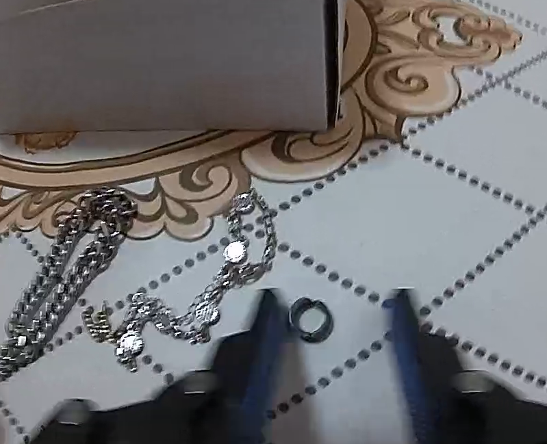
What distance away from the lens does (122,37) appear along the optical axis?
0.121 m

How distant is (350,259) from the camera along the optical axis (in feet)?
0.436

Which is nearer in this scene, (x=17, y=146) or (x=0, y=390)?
(x=0, y=390)

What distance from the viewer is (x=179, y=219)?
148mm

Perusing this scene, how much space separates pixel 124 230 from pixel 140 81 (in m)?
0.053

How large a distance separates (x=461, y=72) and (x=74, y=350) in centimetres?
18.9

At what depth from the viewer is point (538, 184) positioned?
0.134 meters

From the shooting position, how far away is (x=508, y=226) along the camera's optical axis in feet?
0.425

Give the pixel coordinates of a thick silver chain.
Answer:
[64, 284]

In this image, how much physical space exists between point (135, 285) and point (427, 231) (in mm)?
100

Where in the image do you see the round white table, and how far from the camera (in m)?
(543,209), 0.130 m

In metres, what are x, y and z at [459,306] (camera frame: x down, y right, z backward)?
(0.027, 0.057, -0.121)

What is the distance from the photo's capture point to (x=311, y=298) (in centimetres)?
12.9

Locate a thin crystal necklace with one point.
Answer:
(229, 271)

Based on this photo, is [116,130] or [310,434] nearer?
[310,434]

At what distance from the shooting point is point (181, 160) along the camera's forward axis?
0.520ft

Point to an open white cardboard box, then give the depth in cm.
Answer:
[146, 66], 13.3 cm

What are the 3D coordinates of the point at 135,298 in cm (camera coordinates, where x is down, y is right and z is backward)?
(2.6, -4.7, -13.7)

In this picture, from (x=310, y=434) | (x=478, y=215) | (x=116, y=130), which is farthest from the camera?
(x=116, y=130)

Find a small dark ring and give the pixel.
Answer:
[311, 317]

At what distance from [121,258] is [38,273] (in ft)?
0.122

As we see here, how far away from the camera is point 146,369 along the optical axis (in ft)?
0.413
